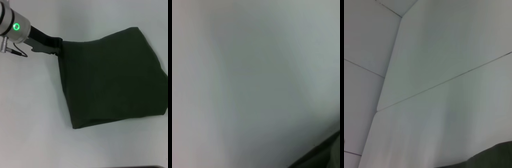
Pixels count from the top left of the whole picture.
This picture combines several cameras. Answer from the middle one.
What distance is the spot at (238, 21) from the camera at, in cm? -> Approximately 26.0 cm
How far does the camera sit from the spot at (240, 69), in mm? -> Approximately 241 mm
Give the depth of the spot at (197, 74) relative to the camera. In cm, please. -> Approximately 22.0 cm
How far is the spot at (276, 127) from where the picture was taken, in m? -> Approximately 0.237 m
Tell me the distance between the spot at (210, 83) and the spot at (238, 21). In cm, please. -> Approximately 7.5 cm
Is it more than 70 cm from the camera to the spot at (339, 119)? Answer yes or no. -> No
